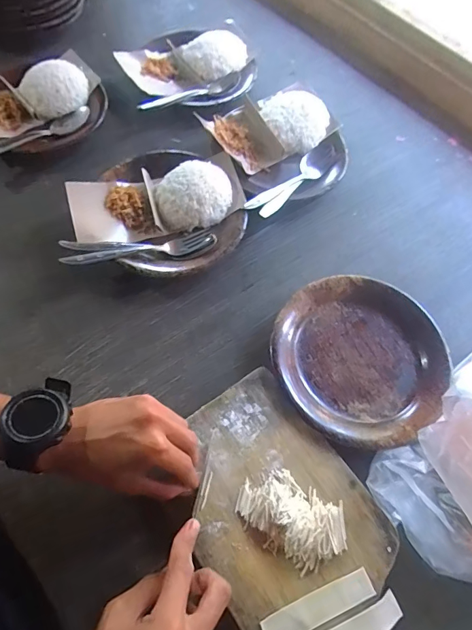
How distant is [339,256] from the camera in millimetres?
528

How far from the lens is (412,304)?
469 mm

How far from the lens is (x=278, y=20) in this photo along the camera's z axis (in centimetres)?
75.0

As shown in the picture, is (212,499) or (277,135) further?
(277,135)

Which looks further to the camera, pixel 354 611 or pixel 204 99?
pixel 204 99

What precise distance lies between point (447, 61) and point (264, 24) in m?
0.321

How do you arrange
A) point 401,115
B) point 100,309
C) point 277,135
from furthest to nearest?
point 401,115, point 277,135, point 100,309

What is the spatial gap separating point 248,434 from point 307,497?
0.258 ft

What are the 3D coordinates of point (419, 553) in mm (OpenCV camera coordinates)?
(166, 215, 370)

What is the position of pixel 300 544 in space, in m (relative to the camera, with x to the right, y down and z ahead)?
(0.056, 0.197, 0.352)

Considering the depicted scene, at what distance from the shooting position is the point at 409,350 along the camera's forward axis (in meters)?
0.462

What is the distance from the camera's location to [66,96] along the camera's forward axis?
1.931 ft

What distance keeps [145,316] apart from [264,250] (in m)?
0.172

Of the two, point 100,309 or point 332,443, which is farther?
point 100,309

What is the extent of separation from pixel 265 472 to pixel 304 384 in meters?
0.098

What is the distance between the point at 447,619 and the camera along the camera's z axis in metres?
0.367

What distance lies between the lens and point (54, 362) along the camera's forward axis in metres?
0.441

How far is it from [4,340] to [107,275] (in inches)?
5.26

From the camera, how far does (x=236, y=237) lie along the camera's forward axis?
49.6 cm

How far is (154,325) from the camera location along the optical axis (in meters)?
0.466

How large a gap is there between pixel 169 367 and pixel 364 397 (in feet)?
0.696

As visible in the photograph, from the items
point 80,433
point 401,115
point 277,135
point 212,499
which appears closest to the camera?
point 80,433

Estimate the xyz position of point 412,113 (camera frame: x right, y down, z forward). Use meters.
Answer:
(0.289, -0.330, 0.670)
